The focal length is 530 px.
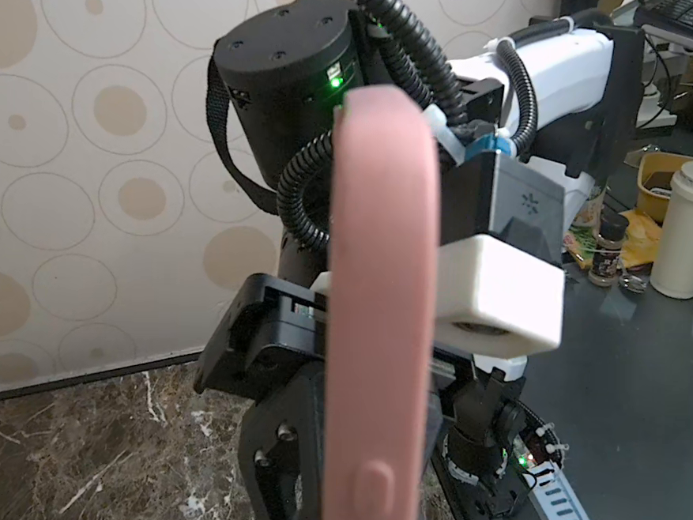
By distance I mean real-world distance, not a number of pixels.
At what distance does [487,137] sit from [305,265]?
3.98 inches

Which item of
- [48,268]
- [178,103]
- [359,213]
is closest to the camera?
[359,213]

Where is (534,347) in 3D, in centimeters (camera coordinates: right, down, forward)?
(5.0, 2.1, 14.2)

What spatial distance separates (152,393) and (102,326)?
0.141 metres

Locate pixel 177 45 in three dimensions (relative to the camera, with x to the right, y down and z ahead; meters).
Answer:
(-0.196, -0.233, 0.607)

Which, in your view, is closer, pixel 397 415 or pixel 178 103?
pixel 397 415

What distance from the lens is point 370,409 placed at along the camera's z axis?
0.059 metres

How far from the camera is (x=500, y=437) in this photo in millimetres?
508

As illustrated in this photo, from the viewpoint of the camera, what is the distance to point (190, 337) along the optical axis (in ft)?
2.714

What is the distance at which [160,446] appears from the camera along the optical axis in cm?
64.4

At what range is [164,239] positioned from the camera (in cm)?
73.3

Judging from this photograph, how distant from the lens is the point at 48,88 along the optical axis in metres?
0.599

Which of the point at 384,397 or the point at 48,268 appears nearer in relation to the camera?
the point at 384,397

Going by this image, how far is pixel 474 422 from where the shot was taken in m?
0.514

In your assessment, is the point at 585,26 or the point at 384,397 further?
the point at 585,26

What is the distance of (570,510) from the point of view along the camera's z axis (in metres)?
0.563

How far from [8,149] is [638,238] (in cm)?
96.2

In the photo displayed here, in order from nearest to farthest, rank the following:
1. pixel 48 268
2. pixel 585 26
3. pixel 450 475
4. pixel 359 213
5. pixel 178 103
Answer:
pixel 359 213 < pixel 585 26 < pixel 450 475 < pixel 178 103 < pixel 48 268

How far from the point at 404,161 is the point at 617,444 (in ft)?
2.246

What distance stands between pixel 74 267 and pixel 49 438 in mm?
202

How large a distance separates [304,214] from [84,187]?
54.6 cm

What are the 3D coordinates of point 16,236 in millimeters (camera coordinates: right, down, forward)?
(-419, -29, 680)

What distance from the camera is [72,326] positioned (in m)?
0.766
